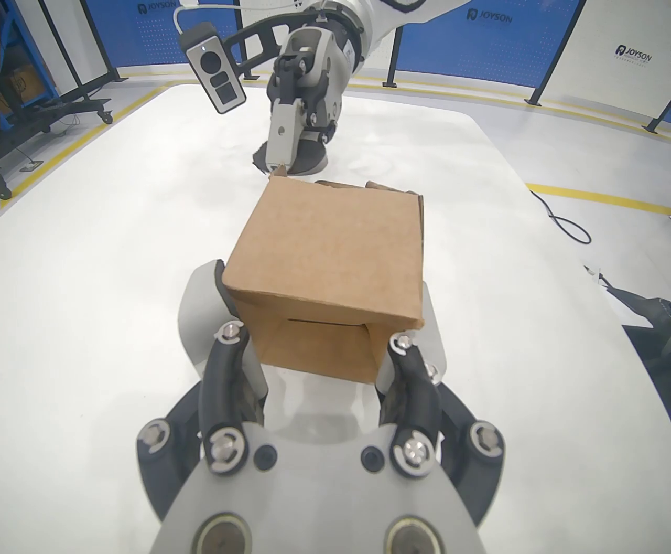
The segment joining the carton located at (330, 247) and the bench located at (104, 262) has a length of 204 millimeters.
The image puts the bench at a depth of 200 millimeters.
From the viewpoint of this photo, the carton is 111 millimeters away.
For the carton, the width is 79 millimeters.
